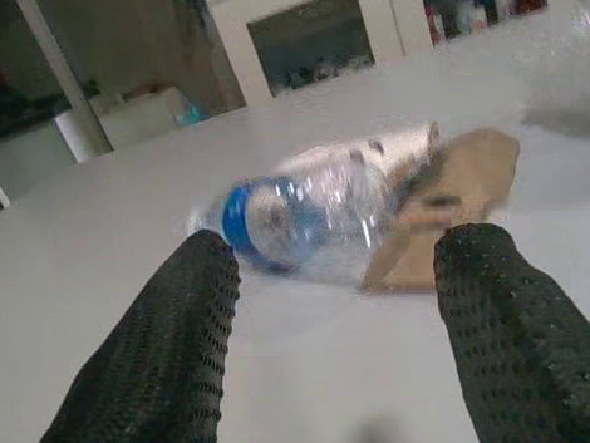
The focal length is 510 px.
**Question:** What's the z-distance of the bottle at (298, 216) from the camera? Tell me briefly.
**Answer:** The camera is 273 mm from the bottle at (298, 216).

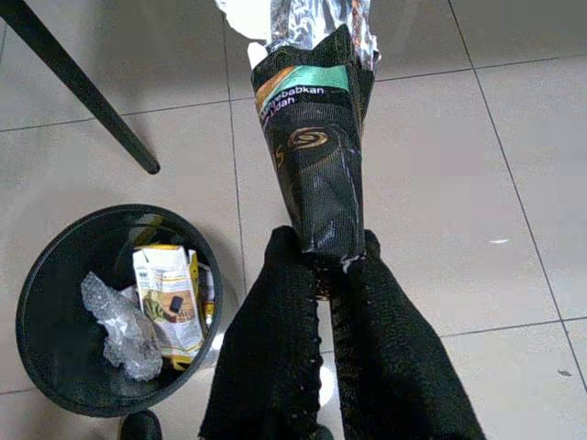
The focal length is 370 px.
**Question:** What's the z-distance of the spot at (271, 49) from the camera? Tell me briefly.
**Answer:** The camera is 125 mm from the spot at (271, 49).

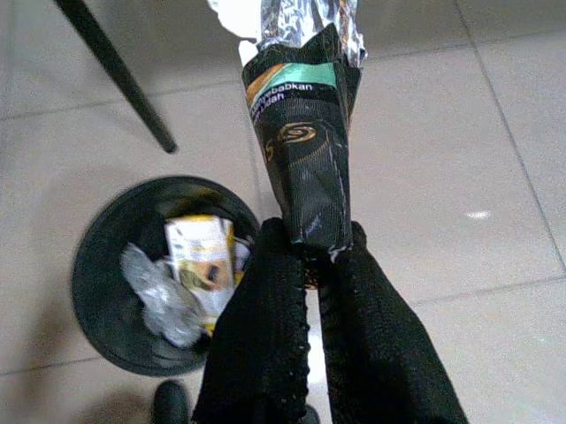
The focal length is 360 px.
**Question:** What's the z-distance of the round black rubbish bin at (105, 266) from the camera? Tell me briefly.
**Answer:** The camera is 529 mm from the round black rubbish bin at (105, 266).

